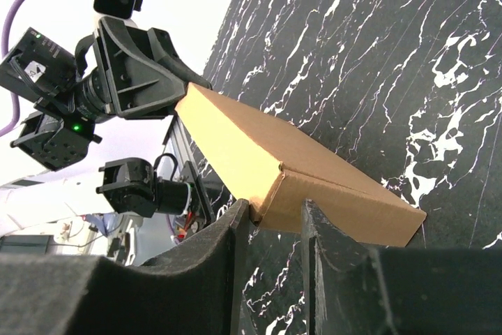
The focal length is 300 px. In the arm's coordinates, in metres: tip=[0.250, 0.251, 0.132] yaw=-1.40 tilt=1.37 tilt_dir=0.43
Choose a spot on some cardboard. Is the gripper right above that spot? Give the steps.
Cardboard: at (277, 169)
Where the gripper would land: (387, 227)
Offset right in the image ≈ 0.013 m (measured in the arm's xy plane; from this camera angle, the point appears left of the landing spot)
Offset up in the image ≈ 0.014 m
Image right, in the arm's axes = (cos(yaw), sin(yaw)) = (cos(-1.40), sin(-1.40)) = (0.170, -0.985)
Image up, in the arm's axes = (-sin(yaw), cos(yaw)) = (0.985, 0.170)
Move = offset right · image right + offset up · image up = 0.013 · (0.170, -0.985) + 0.014 · (0.985, 0.170) = (0.016, -0.010) m
New position = tip + move = (0.250, 0.251) + (0.016, -0.010) = (0.266, 0.241) m
Length of the move = √(0.016² + (-0.010)²) = 0.019 m
Lined up (within 0.02 m)? 0.019 < 0.02, so yes
